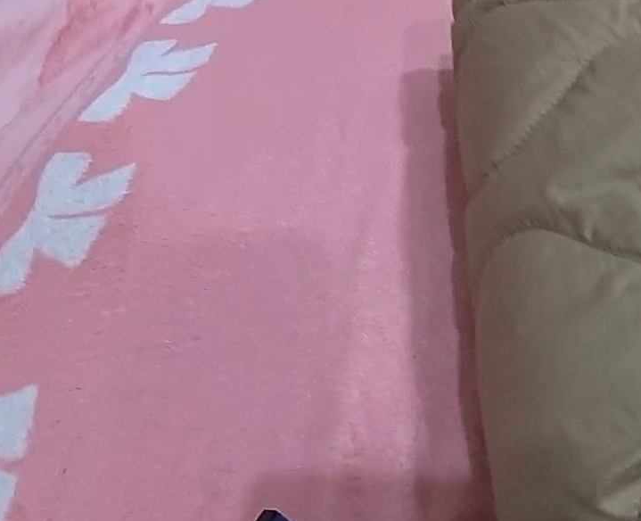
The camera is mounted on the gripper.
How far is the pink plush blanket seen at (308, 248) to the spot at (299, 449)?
9.6 centimeters.

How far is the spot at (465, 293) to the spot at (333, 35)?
26.1 centimeters.

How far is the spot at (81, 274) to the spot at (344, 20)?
27.2 centimeters.

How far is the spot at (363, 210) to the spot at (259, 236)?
5.1 centimeters.

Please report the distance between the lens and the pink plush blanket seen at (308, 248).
25.5 centimeters.

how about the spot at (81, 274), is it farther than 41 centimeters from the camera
No.

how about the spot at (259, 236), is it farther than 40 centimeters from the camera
No.

